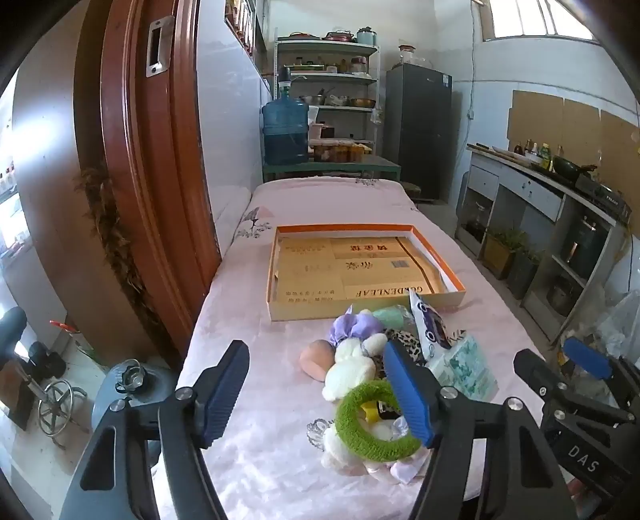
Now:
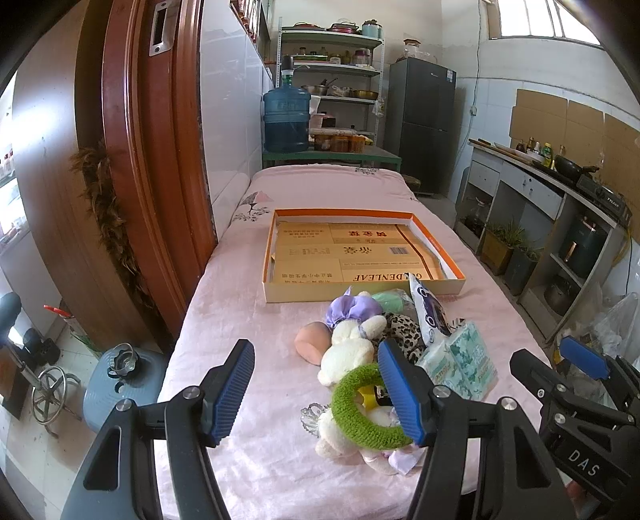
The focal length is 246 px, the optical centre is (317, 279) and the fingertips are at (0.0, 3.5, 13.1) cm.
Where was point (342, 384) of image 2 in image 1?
[346, 402]
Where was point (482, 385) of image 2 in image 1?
[482, 395]
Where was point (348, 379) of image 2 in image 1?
[351, 397]
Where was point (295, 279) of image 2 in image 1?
[299, 296]
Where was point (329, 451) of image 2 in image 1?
[334, 463]
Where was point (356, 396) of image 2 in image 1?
[359, 412]
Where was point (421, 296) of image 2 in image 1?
[421, 311]
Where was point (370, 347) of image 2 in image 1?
[371, 364]
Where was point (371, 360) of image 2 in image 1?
[372, 377]
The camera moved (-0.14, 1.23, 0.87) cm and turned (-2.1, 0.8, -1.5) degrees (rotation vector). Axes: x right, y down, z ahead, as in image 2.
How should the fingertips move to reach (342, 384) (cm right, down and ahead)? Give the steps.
In image 1: (346, 402)
Lens distortion: small
Corrected for the turn = (346, 402) rotated by (2.1, -0.8, 1.5) degrees = (339, 391)
Shift in y = 391 - 384 = 7 px, too small to triangulate
Estimated depth ≈ 16.8 cm
Right of the camera ≈ 1.9 cm
Down from the camera ≈ 7.7 cm
Offset = (right, down, depth) - fingertips = (1.9, 7.7, 16.8) - (0.0, 3.5, 13.1) = (1.9, 4.2, 3.7) cm
Would the fingertips close on that exact spot? no
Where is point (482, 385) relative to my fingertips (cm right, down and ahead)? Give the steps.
In image 1: (482, 395)
Lens distortion: too large to triangulate
Estimated depth ≈ 19.9 cm
Right of the camera ≈ 17.4 cm
Down from the camera ≈ 11.1 cm
Offset = (right, down, depth) - fingertips = (17.4, 11.1, 19.9) - (0.0, 3.5, 13.1) = (17.4, 7.6, 6.8) cm
Would the fingertips close on that exact spot? no
